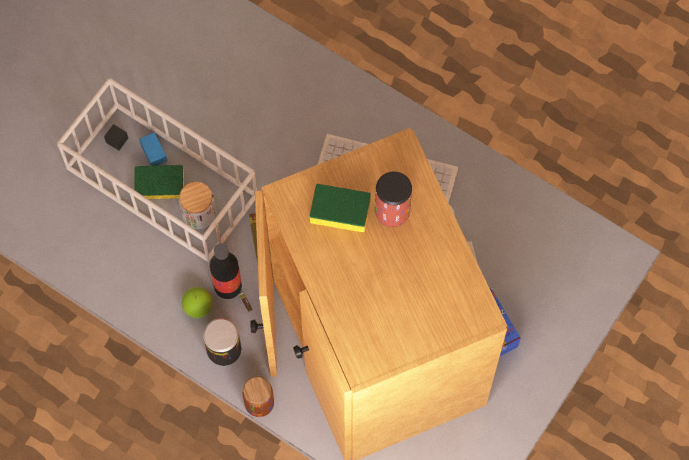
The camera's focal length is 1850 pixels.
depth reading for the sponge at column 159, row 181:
4.06 m.
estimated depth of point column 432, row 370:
3.45 m.
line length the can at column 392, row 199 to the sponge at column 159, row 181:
0.86 m.
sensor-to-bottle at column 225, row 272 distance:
3.85 m.
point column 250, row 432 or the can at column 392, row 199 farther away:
Point column 250, row 432.
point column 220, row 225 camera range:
4.05 m.
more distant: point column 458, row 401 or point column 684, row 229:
Point column 684, row 229.
